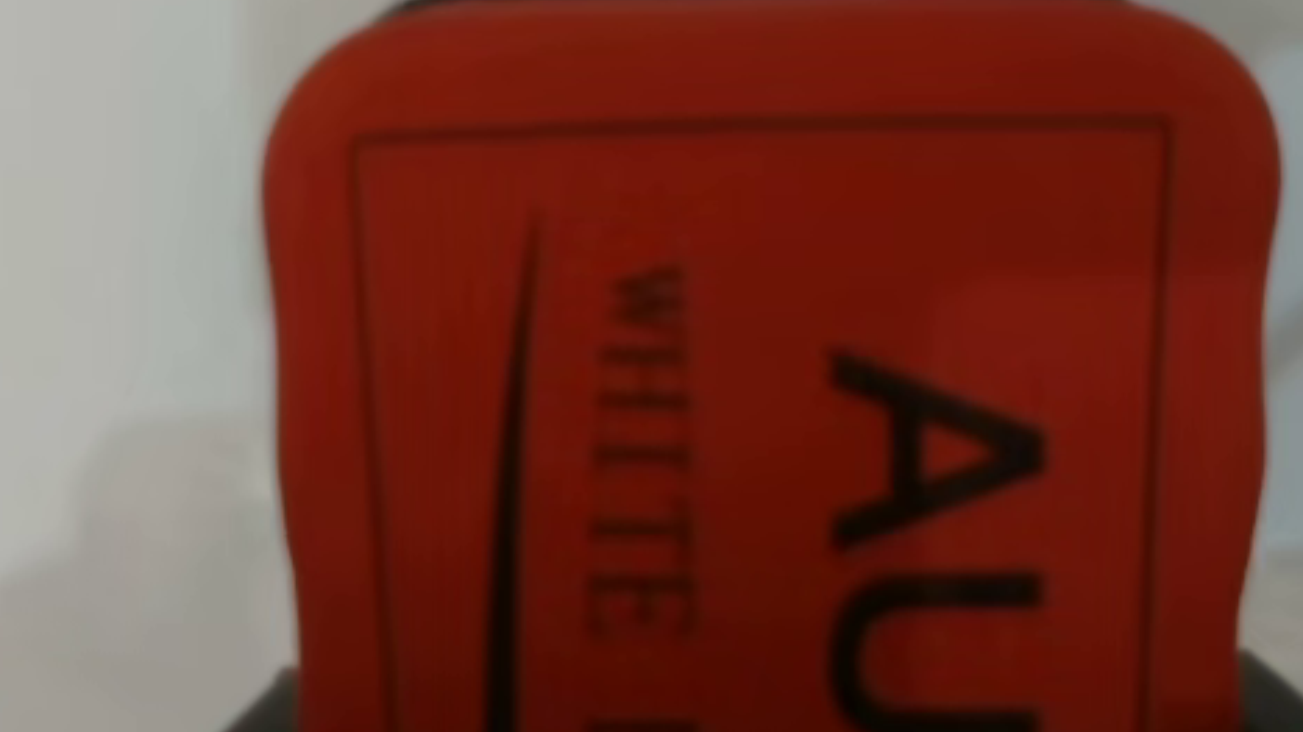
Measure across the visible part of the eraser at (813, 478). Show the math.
Actual size ≈ 5.3 cm
Endpoints: (282, 478), (1259, 478)
Size in the image = 1259 - 282 = 977 px
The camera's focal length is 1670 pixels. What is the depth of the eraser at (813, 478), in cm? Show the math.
Distance from the camera = focal length × actual size / size in the image = 1670 × 5.3 / 977 = 9.1 cm
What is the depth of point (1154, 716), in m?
0.094
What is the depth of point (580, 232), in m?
0.089
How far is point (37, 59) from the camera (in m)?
0.182
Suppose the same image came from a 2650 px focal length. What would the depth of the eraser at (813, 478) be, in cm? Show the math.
Distance from the camera = focal length × actual size / size in the image = 2650 × 5.3 / 977 = 14.4 cm
